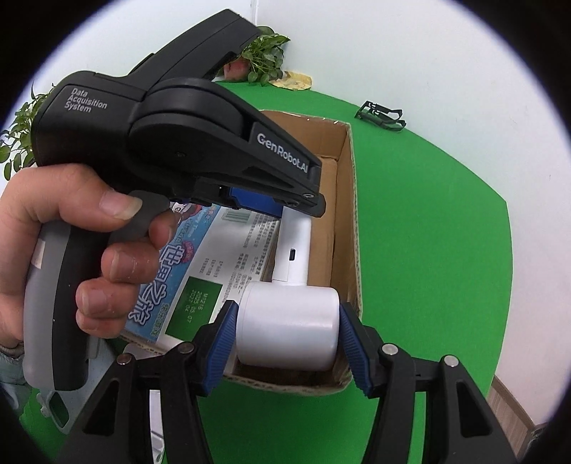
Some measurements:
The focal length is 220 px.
Give me the range from the camera to the spot at pixel 393,135.
532 mm.
Tell me how far into the scene the spot at pixel 386,354 sits, measured from the camera.
69 mm.
Less than 37 mm from the camera: is that where the spot at pixel 243,155 is?
No.
the depth at the spot at pixel 463,226?
312 mm.
What's the distance from my viewpoint to the spot at pixel 425,227?
294 mm.
How far is the spot at pixel 417,110 located from the spot at pixel 243,155?
788 mm.
Which one is closer up, the spot at pixel 447,288 or the spot at pixel 417,110?
The spot at pixel 447,288.
How far is the spot at pixel 447,288 from the spot at pixel 463,226?
173 mm.
